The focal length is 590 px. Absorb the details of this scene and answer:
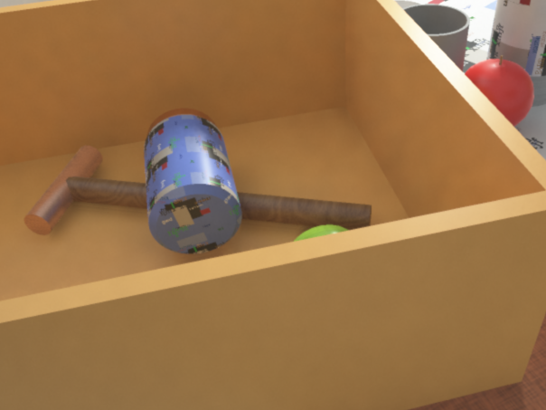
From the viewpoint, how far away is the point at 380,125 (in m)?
0.582

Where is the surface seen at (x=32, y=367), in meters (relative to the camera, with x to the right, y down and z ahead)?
(-0.120, 0.081, 0.300)

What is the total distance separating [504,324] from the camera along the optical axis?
365mm

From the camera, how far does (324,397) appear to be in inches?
14.80

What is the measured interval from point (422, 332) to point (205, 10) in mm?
398

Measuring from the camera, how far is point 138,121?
661 mm

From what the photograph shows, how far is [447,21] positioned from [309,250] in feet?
1.547

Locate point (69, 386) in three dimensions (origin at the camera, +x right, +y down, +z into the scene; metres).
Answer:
(-0.107, 0.095, 0.315)

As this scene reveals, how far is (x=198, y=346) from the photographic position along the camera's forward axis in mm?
316

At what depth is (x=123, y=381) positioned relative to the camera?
32.2 centimetres

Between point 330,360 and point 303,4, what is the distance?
398 millimetres

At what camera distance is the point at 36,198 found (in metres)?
0.613

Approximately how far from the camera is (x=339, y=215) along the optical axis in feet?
1.729

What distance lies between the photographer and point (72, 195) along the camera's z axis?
1.929 feet

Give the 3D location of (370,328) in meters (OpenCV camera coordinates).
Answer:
(0.056, 0.071, 0.339)
